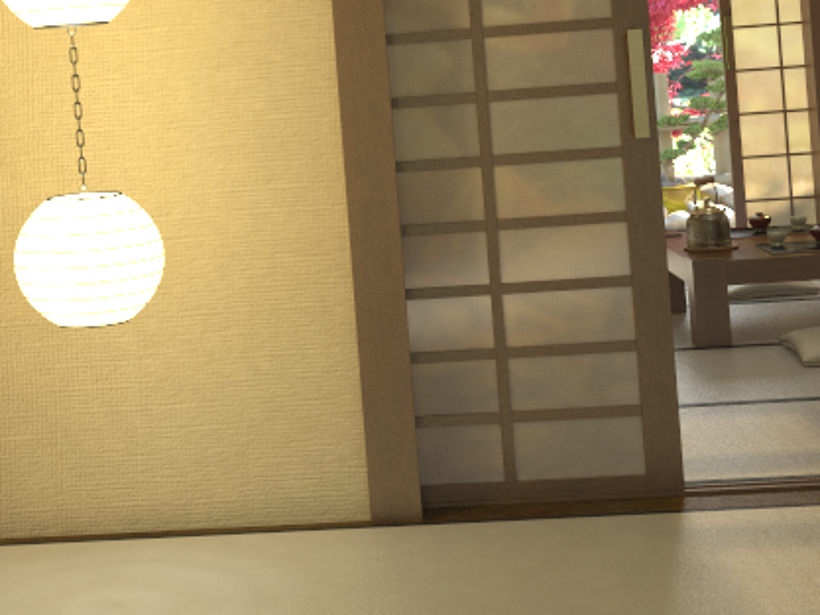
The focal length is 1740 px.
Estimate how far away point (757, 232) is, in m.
7.61
